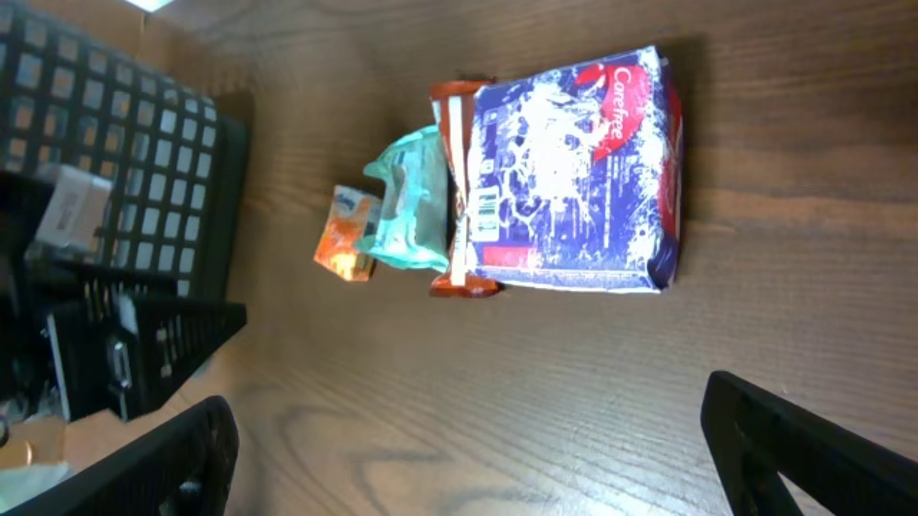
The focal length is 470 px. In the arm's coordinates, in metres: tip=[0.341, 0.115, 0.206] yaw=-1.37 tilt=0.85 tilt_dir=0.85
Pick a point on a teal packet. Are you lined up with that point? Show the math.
Teal packet: pixel (406, 242)
Where the gripper would land if lowered straight down: (667, 383)
Gap right in the picture ≈ -0.160 m
Gap up in the picture ≈ 0.095 m
Picture right, in the arm's axes = (cos(yaw), sin(yaw)) = (cos(-1.37), sin(-1.37)) = (0.199, -0.980)
Picture up, in the arm's axes = (-sin(yaw), cos(yaw)) = (0.980, 0.199)
Move = gap right × picture right + gap up × picture up = -0.160 × (0.199, -0.980) + 0.095 × (0.980, 0.199) = (0.061, 0.176) m
Goal = tip + move = (0.341, 0.115) + (0.061, 0.176) = (0.402, 0.291) m
Length of the move = √(0.061² + 0.176²) = 0.186 m
Lined up (within 0.02 m)? 0.186 ≥ 0.02, so no
